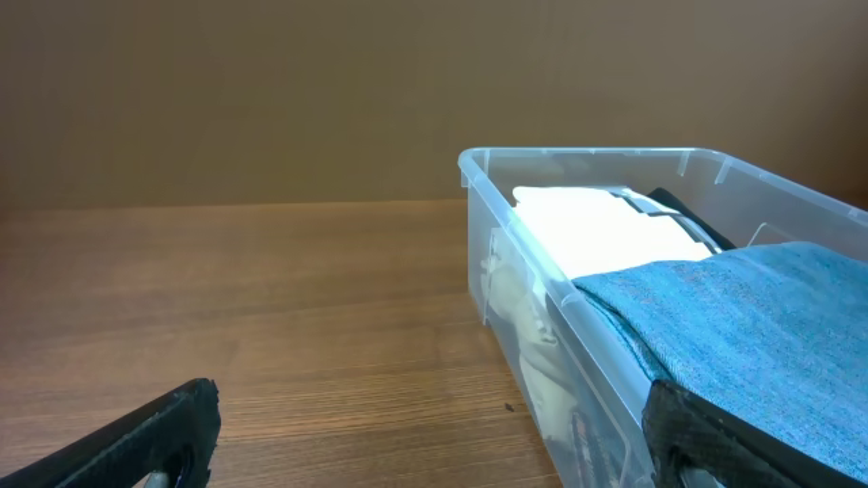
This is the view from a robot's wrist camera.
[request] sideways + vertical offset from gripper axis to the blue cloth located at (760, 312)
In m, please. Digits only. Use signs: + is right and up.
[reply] (0.173, -0.062)
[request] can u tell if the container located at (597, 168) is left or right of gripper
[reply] right
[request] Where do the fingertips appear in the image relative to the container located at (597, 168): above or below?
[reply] Below
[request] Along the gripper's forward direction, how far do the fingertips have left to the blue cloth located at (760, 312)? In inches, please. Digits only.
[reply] 4.8
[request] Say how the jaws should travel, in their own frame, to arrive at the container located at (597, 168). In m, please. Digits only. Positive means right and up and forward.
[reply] (0.161, -0.053, 0.359)
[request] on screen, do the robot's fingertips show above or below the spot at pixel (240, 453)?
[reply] Above
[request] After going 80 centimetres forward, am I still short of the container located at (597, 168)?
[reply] No
